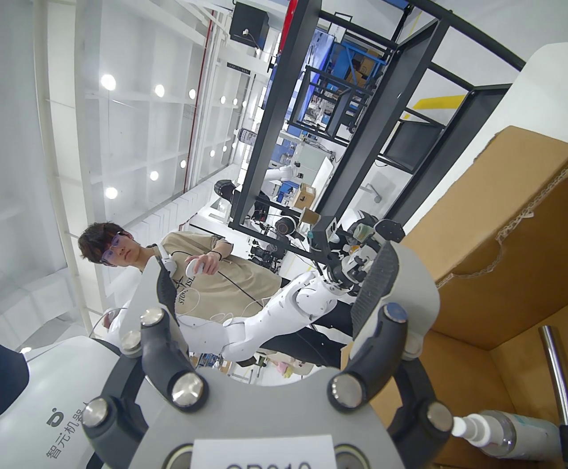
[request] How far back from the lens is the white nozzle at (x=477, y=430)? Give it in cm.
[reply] 15.9 cm.
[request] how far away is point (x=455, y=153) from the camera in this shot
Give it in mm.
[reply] 778 mm.
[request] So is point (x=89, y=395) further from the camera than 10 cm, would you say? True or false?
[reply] True.
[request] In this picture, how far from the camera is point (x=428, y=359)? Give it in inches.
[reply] 9.2 in.
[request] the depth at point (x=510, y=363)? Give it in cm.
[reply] 24.7 cm.
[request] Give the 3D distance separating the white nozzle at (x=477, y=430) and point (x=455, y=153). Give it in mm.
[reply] 914 mm.
